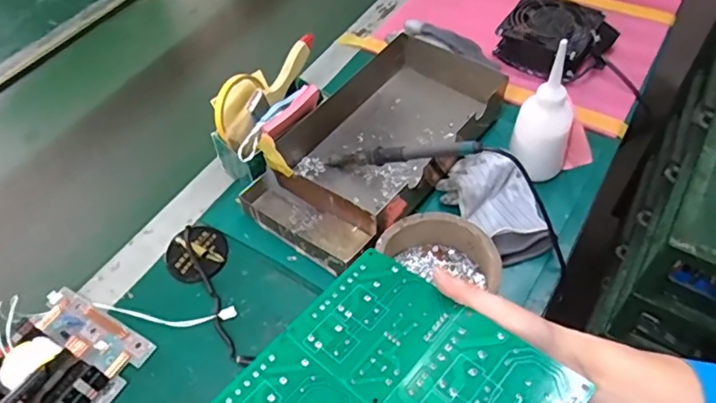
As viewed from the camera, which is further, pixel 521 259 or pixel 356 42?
pixel 356 42

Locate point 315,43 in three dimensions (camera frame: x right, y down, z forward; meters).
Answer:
(-0.069, -0.255, 0.850)

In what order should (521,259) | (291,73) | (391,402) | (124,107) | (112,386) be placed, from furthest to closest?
(124,107) → (291,73) → (521,259) → (112,386) → (391,402)

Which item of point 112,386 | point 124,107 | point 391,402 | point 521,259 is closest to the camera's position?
point 391,402

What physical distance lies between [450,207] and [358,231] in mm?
117

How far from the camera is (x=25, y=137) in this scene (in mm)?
733

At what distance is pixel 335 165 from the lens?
2.143 feet

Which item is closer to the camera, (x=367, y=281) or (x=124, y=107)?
(x=367, y=281)

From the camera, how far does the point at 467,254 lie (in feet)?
1.859

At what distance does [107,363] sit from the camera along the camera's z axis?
0.523m

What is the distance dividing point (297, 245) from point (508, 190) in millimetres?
250

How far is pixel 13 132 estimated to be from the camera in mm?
745

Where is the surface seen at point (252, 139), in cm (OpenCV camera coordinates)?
(-11.9, -6.9, 59.2)

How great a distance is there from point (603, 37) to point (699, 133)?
0.249m

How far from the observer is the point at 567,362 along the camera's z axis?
34.4 centimetres

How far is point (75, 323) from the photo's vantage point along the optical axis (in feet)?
1.798

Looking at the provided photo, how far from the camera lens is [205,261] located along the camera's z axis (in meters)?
0.582

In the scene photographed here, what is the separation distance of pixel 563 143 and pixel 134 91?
0.596 metres

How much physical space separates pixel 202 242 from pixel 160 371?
0.144 m

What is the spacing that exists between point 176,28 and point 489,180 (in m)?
0.595

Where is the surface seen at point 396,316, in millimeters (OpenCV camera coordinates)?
(27, 80, 365)

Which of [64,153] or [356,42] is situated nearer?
[64,153]

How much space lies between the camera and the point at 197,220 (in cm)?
63.0
